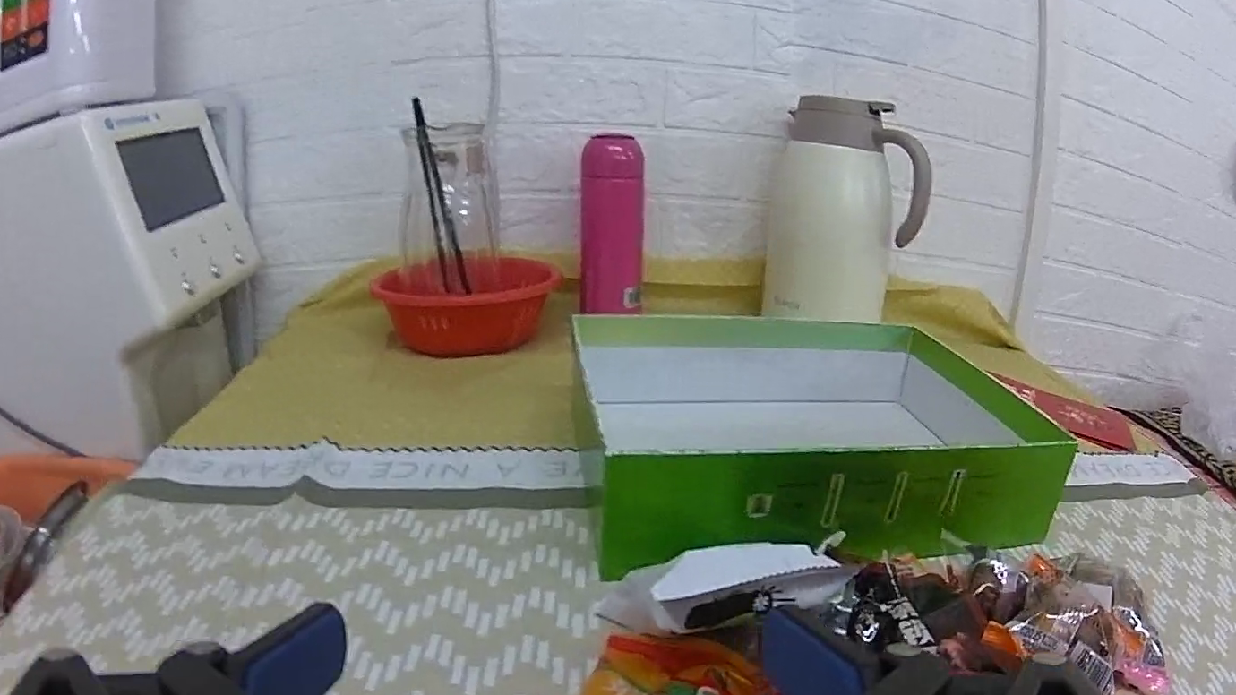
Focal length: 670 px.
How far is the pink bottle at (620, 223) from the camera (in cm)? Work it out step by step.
Actual size ≈ 6.0 cm
Edges: (580, 223), (643, 224)
Apparent size = √((643 − 580)² + (224 − 223)²) = 63 px
Depth = focal length × actual size / apparent size = 670 × 6.0 / 63 = 63.8 cm
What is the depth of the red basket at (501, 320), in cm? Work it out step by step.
Actual size ≈ 13.9 cm
Edges: (390, 317), (545, 300)
Apparent size = √((545 − 390)² + (317 − 300)²) = 156 px
Depth = focal length × actual size / apparent size = 670 × 13.9 / 156 = 59.7 cm
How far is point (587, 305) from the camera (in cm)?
64.6
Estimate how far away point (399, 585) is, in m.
0.306
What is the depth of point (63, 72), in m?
0.396
